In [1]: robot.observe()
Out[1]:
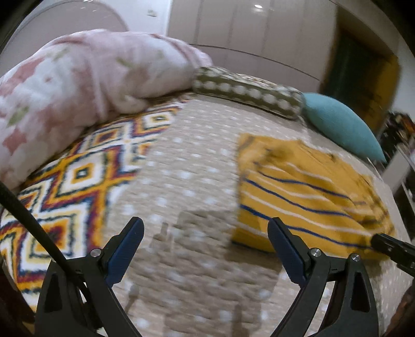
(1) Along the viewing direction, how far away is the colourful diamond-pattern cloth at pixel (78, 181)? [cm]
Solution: Approximately 20.0 cm
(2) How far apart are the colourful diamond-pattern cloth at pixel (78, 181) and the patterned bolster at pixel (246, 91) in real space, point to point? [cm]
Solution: Approximately 52.6 cm
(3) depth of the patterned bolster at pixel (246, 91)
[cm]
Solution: Approximately 47.2 cm
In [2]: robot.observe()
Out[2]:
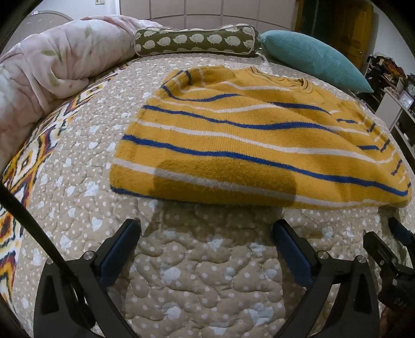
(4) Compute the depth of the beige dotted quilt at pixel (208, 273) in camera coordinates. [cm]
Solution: Approximately 8.7 cm
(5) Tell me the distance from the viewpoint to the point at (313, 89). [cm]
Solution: Approximately 24.8 cm
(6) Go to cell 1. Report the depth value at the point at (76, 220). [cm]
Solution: Approximately 15.6 cm
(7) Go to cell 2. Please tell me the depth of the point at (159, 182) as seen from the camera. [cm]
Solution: Approximately 9.9 cm
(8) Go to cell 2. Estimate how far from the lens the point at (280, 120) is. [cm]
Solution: Approximately 12.2 cm
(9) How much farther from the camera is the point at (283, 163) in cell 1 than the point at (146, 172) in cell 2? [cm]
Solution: 15.4 cm
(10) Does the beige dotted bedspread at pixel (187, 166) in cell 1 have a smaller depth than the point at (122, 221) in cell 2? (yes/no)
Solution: No
